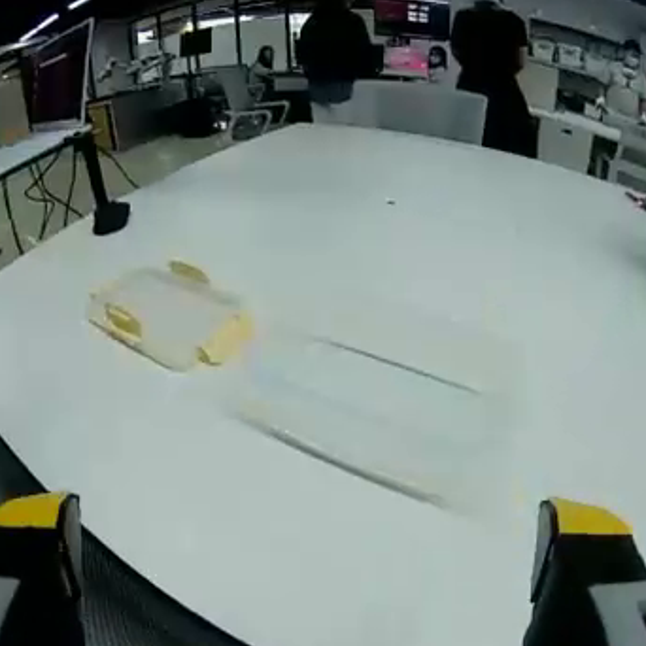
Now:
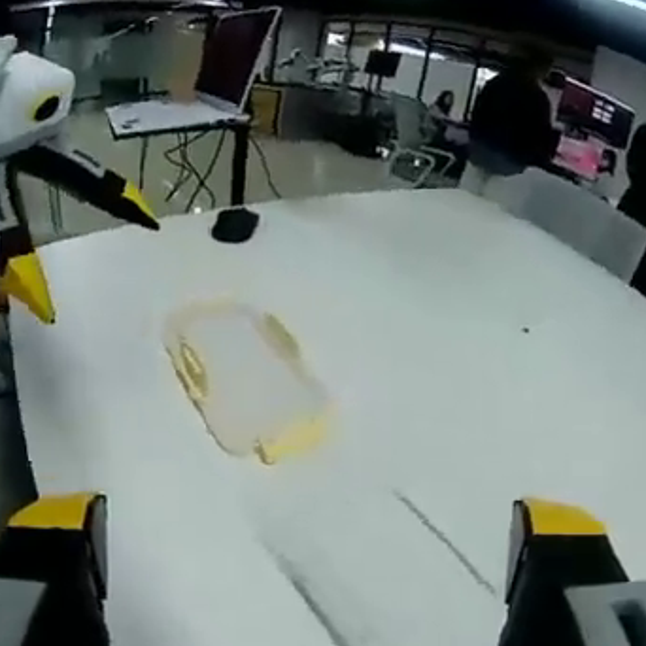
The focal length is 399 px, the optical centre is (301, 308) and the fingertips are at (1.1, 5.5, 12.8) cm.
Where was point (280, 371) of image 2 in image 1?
[195, 298]
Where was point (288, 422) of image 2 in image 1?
[217, 328]
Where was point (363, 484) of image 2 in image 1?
[300, 347]
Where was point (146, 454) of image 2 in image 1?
[101, 397]
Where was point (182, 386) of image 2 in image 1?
[116, 341]
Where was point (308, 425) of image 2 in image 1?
[235, 324]
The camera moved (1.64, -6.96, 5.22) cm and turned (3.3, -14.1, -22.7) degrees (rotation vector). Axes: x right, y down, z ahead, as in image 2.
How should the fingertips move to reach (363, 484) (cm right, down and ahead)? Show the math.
In image 1: (300, 347)
Lens distortion: too large to triangulate
Depth by eye ≈ 28.7 cm
Right of the camera ≈ 4.8 cm
Down from the camera ≈ 13.7 cm
From the fingertips = (right, down, depth) − fingertips = (4.8, 13.7, 28.7) − (1.1, 5.5, 12.8) = (3.7, 8.2, 15.9) cm
If I closed now, would that point be between the fingertips? no
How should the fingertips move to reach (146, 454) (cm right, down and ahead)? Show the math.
In image 1: (101, 397)
Lens distortion: too large to triangulate
Depth by eye ≈ 27.8 cm
Right of the camera ≈ -12.0 cm
Down from the camera ≈ 11.3 cm
From the fingertips = (right, down, depth) − fingertips = (-12.0, 11.3, 27.8) − (1.1, 5.5, 12.8) = (-13.1, 5.8, 15.0) cm
If I closed now, would that point be between the fingertips? no
